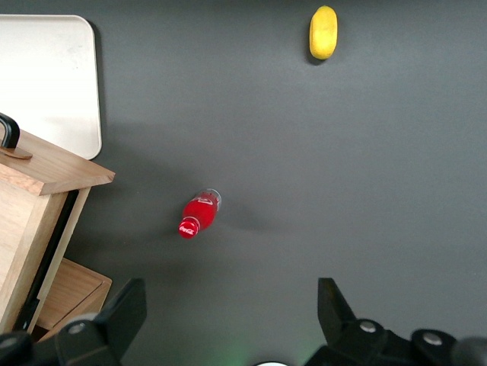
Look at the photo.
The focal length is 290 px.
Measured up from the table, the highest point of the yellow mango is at 0.05 m.
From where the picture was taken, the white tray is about 0.58 m away.
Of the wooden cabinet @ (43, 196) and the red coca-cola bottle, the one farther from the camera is the red coca-cola bottle.
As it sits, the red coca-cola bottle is 0.19 m tall.
